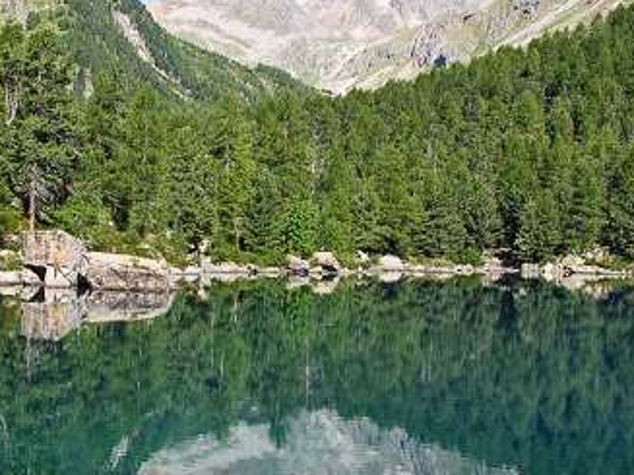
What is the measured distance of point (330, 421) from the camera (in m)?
49.9

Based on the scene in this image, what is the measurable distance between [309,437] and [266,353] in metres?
22.2

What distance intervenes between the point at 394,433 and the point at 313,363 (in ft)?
62.1

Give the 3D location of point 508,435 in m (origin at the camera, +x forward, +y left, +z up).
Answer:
(47.90, -8.60, -8.93)

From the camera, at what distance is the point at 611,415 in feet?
172

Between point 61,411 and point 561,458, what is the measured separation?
21957 millimetres

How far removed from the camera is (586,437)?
156ft

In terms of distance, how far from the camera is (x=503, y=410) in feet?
175

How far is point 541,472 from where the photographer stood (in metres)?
41.2

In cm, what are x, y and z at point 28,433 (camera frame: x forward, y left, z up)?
(4282, 1193, -809)

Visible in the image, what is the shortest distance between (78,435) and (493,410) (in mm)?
21103

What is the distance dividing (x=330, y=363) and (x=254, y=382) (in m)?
8.83

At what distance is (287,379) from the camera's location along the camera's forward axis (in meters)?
60.0

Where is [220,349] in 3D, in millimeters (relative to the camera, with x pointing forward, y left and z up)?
(69031, 6414, -7412)

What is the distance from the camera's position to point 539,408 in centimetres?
5394

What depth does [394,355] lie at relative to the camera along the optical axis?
6990 centimetres

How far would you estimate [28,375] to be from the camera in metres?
55.1

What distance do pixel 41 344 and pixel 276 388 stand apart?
18.2 meters
